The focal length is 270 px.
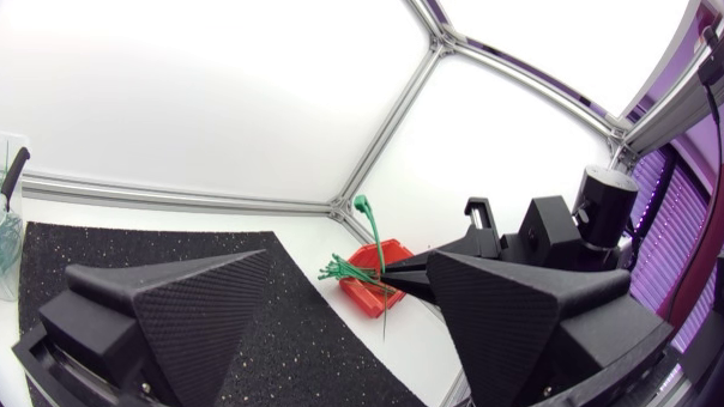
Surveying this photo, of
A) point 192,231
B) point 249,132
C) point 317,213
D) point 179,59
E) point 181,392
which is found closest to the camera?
point 181,392

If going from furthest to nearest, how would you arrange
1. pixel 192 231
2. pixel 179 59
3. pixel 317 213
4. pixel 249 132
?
pixel 317 213
pixel 249 132
pixel 192 231
pixel 179 59

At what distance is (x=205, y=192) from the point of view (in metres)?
0.59

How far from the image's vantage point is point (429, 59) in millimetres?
834

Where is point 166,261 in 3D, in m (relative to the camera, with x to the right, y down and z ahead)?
(-0.345, 0.110, 0.385)

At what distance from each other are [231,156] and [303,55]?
29.9 cm

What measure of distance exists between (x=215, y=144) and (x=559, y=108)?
0.95m

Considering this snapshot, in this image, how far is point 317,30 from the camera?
1.738 ft

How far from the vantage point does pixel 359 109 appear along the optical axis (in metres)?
0.81

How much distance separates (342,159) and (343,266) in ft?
1.43

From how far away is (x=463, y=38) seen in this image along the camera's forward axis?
0.75m

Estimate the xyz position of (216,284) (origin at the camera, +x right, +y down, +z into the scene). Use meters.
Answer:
(-0.037, 0.022, 0.061)

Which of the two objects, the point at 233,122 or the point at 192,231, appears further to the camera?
the point at 233,122

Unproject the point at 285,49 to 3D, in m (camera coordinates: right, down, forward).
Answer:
(-0.166, -0.339, 0.514)

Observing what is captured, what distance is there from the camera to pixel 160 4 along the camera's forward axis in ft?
0.88

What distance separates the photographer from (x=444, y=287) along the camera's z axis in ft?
0.28

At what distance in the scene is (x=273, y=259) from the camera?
0.59 metres

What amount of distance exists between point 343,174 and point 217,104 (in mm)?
538

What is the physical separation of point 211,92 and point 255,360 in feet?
1.67

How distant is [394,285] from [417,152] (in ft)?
2.44

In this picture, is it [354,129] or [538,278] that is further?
[354,129]

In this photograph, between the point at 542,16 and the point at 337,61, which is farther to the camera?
the point at 337,61

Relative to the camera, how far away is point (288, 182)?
0.80 m
